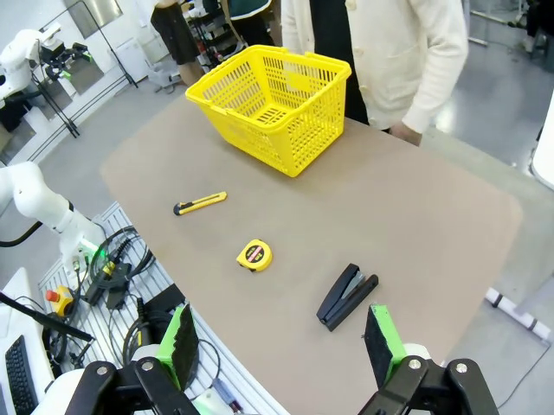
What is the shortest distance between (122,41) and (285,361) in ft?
14.99

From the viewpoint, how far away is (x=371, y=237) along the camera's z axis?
58.1 cm

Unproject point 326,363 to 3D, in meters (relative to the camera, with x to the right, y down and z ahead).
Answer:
(0.081, 0.245, 0.472)

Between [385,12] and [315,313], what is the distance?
0.64m

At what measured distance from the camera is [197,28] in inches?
104.45

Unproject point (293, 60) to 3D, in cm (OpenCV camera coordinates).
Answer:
(3.9, -38.5, 71.8)

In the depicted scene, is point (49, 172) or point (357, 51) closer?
point (357, 51)

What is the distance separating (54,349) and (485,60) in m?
3.57

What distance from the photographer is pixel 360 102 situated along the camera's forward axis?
815 millimetres

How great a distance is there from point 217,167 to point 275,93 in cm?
27.6

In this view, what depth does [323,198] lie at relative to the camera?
0.67 m

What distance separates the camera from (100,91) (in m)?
3.80

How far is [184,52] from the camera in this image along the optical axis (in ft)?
6.91

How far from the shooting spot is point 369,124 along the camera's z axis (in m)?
0.86

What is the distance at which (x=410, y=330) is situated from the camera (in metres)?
0.46

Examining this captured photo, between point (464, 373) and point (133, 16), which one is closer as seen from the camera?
point (464, 373)

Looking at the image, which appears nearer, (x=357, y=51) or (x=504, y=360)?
(x=357, y=51)
